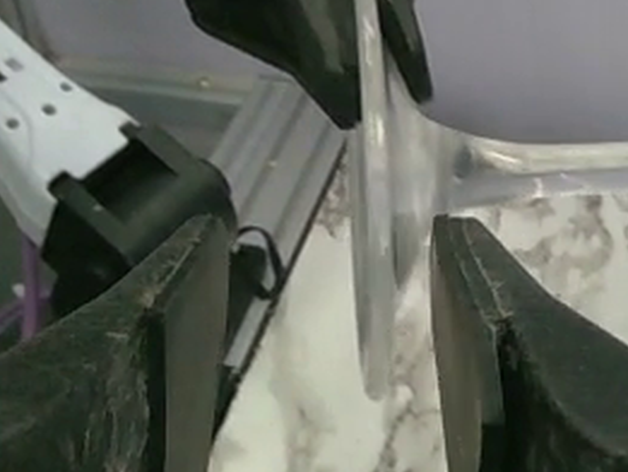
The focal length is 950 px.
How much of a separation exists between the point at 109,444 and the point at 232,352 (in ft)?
1.581

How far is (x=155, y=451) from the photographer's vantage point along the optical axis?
0.096 meters

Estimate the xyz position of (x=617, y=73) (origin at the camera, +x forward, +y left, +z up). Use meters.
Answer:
(0.654, -0.216, 0.115)

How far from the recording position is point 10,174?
0.452 m

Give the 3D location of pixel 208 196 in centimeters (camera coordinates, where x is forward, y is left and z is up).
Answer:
(47.1, 5.1, 2.0)

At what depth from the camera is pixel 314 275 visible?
0.602 m

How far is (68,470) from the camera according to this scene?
70mm

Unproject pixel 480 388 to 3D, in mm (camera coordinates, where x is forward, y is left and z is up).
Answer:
(92, -16, -14)

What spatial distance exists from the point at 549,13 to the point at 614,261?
0.588ft

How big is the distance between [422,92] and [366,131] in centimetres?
1.3

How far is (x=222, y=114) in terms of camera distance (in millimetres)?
737

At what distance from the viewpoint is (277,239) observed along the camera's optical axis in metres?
0.627

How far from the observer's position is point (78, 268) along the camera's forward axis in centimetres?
45.3

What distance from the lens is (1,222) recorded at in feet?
2.147

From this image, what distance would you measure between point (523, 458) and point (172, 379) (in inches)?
1.78

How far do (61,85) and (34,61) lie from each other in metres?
0.018

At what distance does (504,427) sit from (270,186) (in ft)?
1.931

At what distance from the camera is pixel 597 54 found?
649 millimetres
